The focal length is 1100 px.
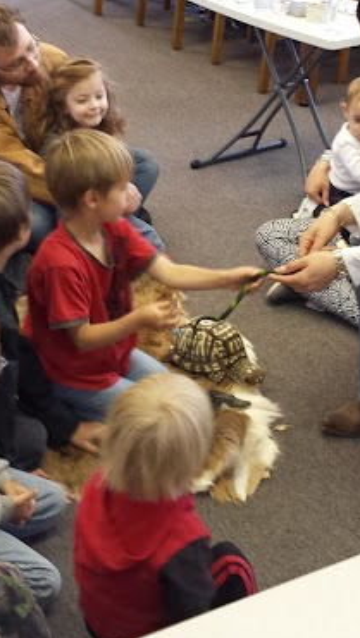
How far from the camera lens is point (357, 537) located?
2293 millimetres

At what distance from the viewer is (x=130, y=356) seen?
8.38 feet

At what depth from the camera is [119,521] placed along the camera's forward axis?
1.59 meters

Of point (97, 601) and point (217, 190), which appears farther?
point (217, 190)

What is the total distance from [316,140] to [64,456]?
2.29 metres

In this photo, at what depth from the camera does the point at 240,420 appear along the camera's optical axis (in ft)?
8.26

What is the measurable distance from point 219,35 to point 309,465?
3101 millimetres

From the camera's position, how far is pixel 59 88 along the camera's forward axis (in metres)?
2.84

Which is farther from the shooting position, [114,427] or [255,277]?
[255,277]

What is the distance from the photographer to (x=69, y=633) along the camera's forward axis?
6.62ft

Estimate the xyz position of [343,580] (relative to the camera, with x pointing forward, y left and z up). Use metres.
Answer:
(1.19, -0.17, -0.27)

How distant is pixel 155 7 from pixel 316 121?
232cm

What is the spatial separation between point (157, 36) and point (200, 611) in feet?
14.5

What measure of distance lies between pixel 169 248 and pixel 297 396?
0.83m

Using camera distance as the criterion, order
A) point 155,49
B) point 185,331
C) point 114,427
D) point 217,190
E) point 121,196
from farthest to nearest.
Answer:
point 155,49 > point 217,190 > point 185,331 > point 121,196 > point 114,427

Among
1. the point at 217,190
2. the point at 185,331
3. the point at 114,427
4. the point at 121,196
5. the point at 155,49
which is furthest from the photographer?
the point at 155,49

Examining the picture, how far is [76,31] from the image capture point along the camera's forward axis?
553 cm

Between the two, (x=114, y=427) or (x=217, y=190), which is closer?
(x=114, y=427)

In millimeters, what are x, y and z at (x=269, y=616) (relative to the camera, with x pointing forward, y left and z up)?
(1135, -90, -296)

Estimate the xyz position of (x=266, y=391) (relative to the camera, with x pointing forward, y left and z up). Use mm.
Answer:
(2762, -214, -178)

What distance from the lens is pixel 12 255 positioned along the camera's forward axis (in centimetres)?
239

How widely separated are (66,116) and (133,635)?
5.10 feet

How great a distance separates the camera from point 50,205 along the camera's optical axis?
2998 millimetres
